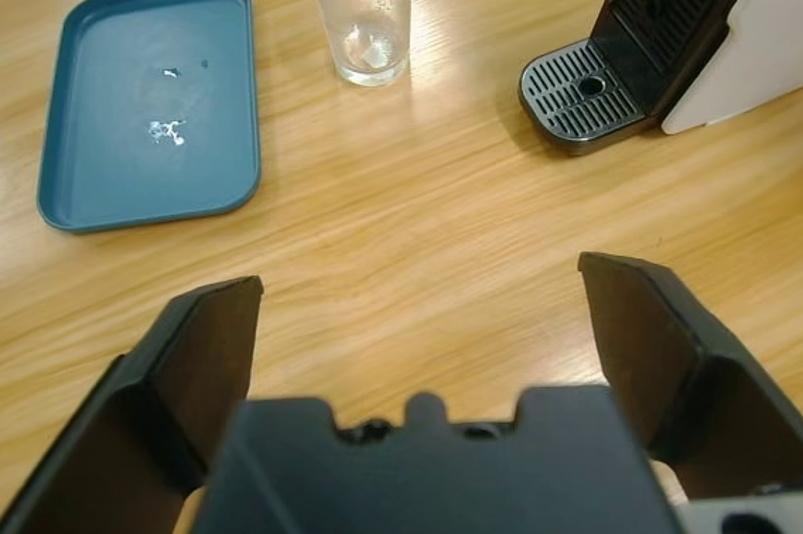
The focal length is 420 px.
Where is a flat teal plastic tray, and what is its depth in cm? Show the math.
Position in the image: (150, 99)
Endpoints: (46, 109), (257, 99)
Size in pixels = sqrt((257 - 46)^2 + (109 - 99)^2) = 211 px
Actual size ≈ 17.3 cm
Distance from the camera = focal length * actual size / size in pixels = 420 * 17.3 / 211 = 34.4 cm
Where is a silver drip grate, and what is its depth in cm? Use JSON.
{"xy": [583, 91], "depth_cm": 32.4}
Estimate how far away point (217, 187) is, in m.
0.325
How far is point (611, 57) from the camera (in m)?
0.319
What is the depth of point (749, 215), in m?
0.318
